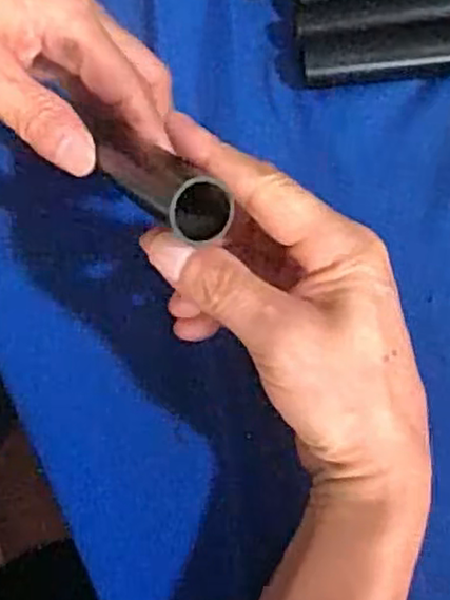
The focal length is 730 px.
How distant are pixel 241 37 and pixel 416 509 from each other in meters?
0.327

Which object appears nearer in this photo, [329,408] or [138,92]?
[329,408]

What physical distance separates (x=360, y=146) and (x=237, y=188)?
0.166 m

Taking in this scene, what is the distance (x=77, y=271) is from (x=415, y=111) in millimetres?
211

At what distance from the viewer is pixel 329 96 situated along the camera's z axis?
1.431 ft

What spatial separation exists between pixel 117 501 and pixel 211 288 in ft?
0.441

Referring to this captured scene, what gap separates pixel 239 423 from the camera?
14.12 inches

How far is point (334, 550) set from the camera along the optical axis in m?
0.264

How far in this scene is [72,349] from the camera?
0.393m

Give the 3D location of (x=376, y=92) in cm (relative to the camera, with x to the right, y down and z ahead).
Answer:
(8.9, -11.8, 43.1)

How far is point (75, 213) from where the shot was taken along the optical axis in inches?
16.49

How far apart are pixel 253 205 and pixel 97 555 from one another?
0.179 meters

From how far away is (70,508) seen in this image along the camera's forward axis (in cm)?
35.2

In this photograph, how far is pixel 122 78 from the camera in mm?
335

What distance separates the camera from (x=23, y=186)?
1.428 feet

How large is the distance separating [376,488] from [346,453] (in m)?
0.017

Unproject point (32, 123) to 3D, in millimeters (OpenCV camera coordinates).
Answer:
(-80, -72, 330)

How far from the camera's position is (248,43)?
471 millimetres

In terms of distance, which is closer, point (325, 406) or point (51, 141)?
point (325, 406)

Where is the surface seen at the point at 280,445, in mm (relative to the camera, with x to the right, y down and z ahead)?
(28, 72, 349)

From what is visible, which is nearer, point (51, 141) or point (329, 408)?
point (329, 408)
